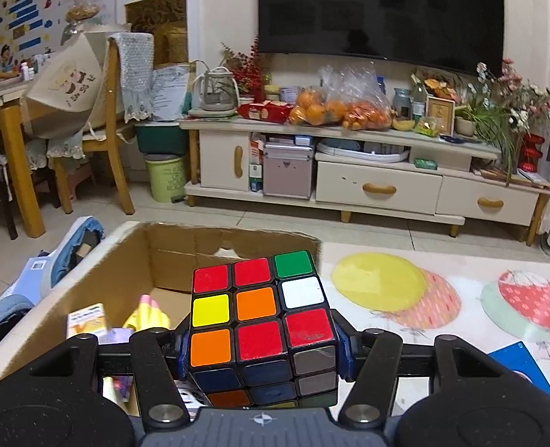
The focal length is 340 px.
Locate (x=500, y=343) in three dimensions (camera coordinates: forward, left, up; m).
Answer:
(0.327, -0.271, -0.139)

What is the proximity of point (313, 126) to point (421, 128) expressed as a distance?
47.1 cm

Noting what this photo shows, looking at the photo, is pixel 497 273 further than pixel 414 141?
No

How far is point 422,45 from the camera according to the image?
1322mm

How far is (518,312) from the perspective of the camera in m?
0.37

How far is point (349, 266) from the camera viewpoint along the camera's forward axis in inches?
18.59

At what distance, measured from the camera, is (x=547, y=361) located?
29.1 centimetres

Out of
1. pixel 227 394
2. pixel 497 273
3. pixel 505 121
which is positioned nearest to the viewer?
pixel 227 394

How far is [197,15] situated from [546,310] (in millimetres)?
1695

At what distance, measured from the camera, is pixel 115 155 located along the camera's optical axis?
1339 mm

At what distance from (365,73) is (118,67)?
1.01 metres

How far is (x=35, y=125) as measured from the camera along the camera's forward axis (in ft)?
3.73

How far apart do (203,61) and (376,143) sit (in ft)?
2.92

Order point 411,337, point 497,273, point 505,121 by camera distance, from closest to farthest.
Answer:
point 411,337
point 497,273
point 505,121

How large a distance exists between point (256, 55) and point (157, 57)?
49.8 cm

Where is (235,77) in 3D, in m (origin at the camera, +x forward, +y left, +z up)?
(1.474, 0.179, 0.671)

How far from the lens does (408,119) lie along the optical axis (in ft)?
4.57

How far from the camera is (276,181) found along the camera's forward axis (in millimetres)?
1419

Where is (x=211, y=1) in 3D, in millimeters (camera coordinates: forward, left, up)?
(1368, 294, 1060)

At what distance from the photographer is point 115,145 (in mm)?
1329

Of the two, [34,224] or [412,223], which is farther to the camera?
[412,223]

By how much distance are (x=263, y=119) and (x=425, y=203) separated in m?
0.77

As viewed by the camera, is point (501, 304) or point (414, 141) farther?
point (414, 141)
